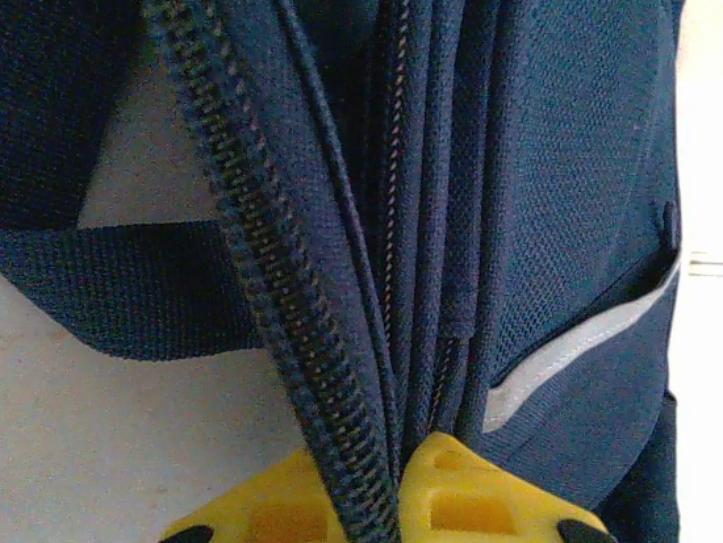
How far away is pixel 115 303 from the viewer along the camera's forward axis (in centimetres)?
8.8

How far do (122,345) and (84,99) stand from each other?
4.4 cm

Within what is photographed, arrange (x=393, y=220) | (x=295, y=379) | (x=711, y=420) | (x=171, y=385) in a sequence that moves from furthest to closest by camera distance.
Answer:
(x=711, y=420)
(x=171, y=385)
(x=393, y=220)
(x=295, y=379)

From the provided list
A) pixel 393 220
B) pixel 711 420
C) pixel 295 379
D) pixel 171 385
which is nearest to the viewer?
pixel 295 379

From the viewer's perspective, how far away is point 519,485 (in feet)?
0.233

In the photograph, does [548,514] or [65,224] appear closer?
[548,514]

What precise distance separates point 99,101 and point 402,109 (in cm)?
5.7

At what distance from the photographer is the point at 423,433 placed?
87 mm

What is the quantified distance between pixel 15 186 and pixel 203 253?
0.032 m

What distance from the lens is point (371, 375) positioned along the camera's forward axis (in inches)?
2.63

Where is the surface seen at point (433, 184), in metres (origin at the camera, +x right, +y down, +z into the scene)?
(0.011, -0.014, 0.082)

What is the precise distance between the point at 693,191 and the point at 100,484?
2.302 ft

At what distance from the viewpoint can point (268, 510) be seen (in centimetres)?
6.9

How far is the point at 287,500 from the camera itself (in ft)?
0.235

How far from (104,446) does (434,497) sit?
0.068 m

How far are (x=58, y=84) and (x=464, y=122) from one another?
0.070 m

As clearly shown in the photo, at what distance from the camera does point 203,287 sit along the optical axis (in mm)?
97

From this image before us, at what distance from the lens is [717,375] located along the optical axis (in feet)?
2.236

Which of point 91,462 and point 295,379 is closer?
point 295,379

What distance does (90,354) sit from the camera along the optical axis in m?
0.099

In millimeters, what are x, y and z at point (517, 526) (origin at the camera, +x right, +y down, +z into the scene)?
(19, 32, 63)

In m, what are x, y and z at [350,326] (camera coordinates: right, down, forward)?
(-0.001, 0.007, 0.063)
